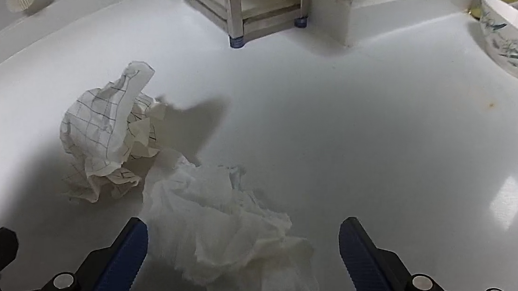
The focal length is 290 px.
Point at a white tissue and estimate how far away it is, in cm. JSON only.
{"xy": [209, 227], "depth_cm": 12.8}
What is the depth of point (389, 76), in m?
0.204
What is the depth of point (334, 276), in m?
0.121
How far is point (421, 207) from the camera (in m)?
0.137
